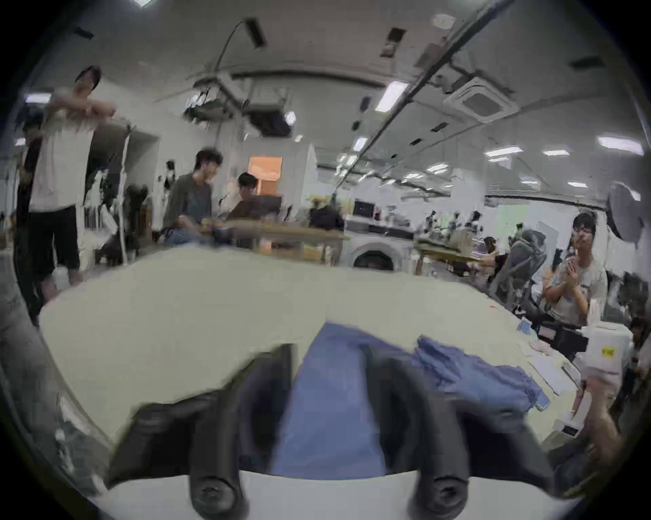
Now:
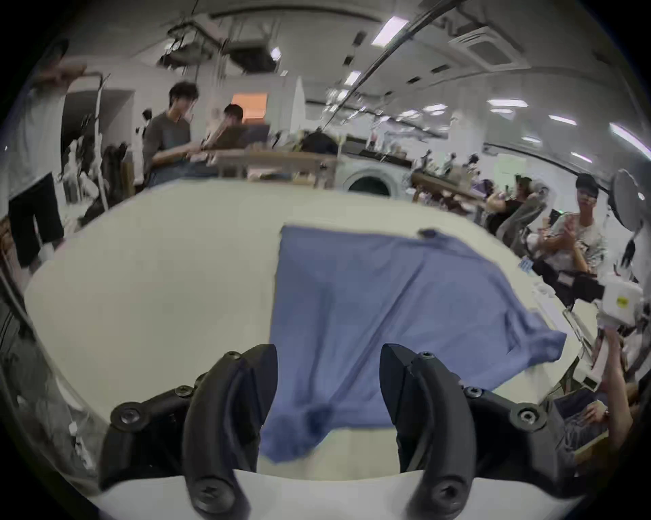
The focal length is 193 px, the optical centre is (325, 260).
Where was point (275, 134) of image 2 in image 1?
[286, 208]
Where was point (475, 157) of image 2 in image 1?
[477, 214]
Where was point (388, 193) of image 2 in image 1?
[391, 266]
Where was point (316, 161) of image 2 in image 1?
[323, 237]
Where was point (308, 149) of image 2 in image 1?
[316, 224]
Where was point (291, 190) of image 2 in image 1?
[300, 266]
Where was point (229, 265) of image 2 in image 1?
[242, 349]
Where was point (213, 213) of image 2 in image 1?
[228, 290]
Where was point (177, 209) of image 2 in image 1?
[195, 280]
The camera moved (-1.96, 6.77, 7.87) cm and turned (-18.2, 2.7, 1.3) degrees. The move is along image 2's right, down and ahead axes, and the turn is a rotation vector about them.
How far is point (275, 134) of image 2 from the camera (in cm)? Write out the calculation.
In image 1: (286, 208)
Lens distortion: too large to triangulate
Depth by eye ≈ 115.4 cm
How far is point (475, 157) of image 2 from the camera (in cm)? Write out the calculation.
In image 1: (477, 214)
Lens distortion: too large to triangulate
Depth by eye ≈ 299.2 cm
